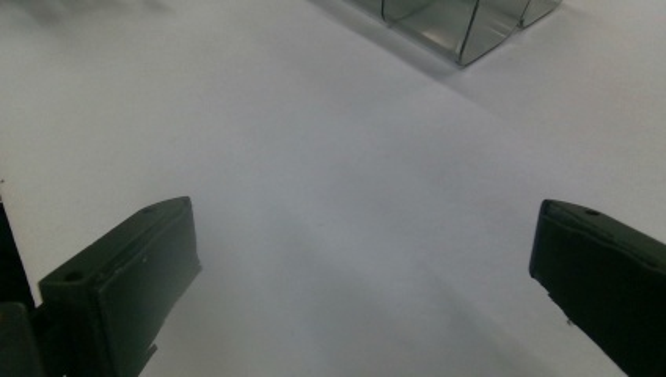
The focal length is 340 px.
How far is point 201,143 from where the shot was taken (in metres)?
0.18

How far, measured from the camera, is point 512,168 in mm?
160

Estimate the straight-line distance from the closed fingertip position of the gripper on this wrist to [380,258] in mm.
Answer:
36

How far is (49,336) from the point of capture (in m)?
0.05

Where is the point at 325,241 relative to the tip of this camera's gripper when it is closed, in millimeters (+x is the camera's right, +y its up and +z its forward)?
(-12, -16, 31)

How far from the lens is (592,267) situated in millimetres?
73

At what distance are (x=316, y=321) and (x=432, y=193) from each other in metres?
0.07

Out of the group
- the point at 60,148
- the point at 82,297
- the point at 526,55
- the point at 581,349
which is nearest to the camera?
the point at 82,297

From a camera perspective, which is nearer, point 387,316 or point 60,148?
point 387,316

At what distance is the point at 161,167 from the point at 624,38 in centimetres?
28.4

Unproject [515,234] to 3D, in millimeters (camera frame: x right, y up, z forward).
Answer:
(76, -20, 141)

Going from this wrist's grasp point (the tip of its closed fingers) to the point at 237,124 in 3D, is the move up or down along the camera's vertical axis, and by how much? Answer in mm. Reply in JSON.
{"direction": "up", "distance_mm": 40}

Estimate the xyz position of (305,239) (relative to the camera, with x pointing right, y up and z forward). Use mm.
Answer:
(-11, -22, 144)

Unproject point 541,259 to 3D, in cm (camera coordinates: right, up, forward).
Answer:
(5.4, -1.9, 8.8)

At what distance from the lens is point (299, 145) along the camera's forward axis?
0.567ft

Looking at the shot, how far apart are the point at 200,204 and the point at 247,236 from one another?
2.9 cm

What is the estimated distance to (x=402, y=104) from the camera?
186mm

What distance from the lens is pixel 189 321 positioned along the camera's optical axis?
12.8 centimetres

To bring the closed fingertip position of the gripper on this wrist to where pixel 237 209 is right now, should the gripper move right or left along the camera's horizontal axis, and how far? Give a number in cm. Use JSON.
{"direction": "left", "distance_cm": 5.1}

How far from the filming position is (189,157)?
0.17 m

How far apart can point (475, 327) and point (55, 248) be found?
0.17 meters

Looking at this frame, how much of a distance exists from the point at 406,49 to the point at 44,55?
0.24 meters

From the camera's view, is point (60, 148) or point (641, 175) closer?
point (641, 175)

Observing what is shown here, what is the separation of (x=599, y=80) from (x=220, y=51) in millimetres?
227

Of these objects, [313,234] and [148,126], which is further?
[148,126]

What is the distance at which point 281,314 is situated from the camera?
0.418ft

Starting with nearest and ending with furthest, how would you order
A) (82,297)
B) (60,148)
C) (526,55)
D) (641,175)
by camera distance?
(82,297)
(641,175)
(60,148)
(526,55)
